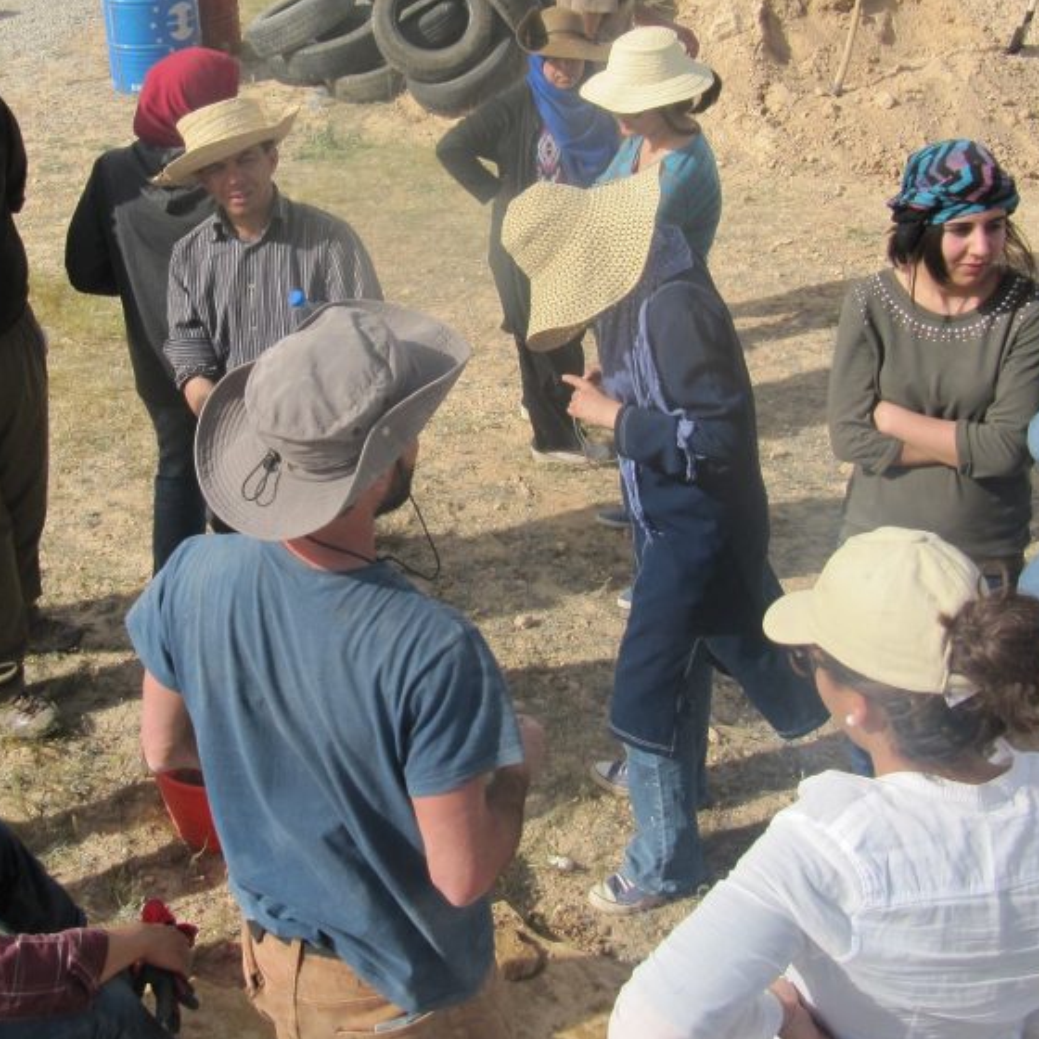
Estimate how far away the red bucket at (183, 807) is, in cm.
379.1
